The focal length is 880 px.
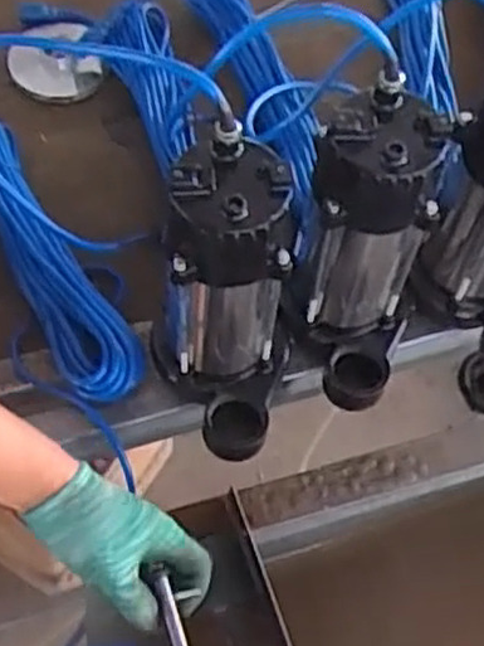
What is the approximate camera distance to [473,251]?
2.622ft

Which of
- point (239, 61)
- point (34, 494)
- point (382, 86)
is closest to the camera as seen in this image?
point (34, 494)

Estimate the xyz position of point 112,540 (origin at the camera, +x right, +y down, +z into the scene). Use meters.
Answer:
(-0.092, 0.154, 0.605)

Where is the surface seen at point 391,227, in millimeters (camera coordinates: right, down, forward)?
(112, -70, 684)

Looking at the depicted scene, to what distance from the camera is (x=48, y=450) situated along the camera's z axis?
23.45 inches

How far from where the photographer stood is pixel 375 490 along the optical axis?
773 millimetres

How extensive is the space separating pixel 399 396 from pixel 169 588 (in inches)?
47.60

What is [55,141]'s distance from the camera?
3.273ft

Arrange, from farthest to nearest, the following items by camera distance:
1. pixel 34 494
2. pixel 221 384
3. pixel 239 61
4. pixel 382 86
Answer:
pixel 239 61 > pixel 221 384 > pixel 382 86 > pixel 34 494

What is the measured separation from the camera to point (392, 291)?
0.795 meters

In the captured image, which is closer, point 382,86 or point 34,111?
point 382,86

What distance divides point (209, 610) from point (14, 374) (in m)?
0.280

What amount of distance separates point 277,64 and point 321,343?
0.339 m

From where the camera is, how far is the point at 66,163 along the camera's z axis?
0.997 meters

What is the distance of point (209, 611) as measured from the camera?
69.8 cm

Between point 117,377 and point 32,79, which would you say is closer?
point 117,377

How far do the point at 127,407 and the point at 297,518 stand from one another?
182 millimetres

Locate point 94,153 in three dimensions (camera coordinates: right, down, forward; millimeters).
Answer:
(-165, -186, 1001)

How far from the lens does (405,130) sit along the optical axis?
2.254ft

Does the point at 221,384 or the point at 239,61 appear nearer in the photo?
the point at 221,384

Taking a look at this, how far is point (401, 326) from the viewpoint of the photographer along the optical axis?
2.752 feet

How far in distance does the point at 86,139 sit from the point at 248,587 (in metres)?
0.542

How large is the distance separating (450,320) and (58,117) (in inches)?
19.10
